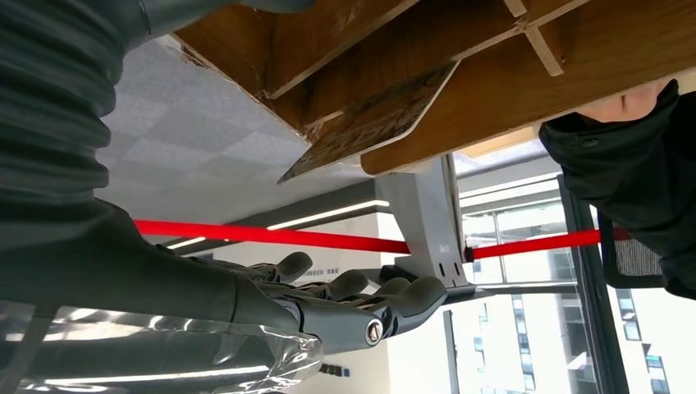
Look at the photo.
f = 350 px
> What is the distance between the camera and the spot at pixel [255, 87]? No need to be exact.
approx. 16 centimetres
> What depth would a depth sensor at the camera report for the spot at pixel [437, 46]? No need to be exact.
approx. 13 centimetres
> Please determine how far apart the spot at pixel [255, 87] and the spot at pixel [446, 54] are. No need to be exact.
approx. 8 centimetres
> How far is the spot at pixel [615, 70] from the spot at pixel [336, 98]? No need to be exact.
approx. 10 centimetres
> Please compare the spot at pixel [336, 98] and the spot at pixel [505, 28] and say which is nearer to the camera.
the spot at pixel [505, 28]
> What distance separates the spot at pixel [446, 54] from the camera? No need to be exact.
approx. 12 centimetres
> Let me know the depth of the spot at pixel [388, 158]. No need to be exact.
approx. 17 centimetres
